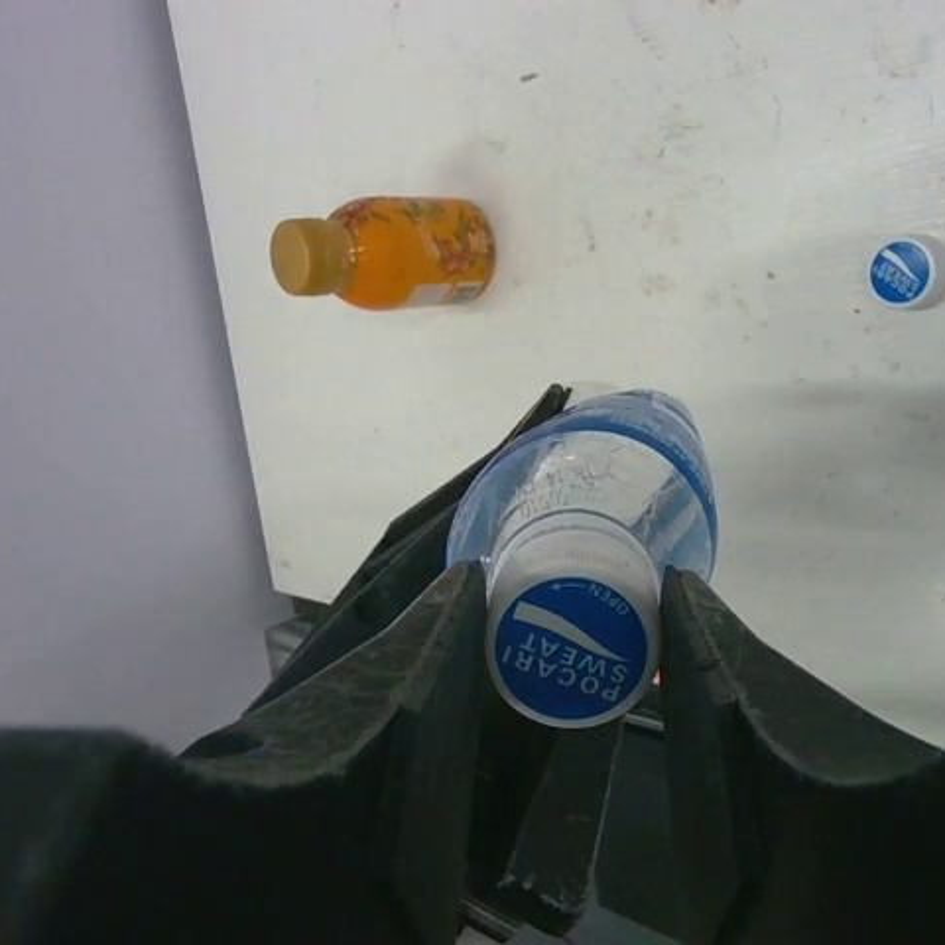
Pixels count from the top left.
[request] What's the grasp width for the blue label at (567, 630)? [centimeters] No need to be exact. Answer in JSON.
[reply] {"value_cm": 2}
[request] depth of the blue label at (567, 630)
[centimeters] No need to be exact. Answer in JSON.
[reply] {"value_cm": 13}
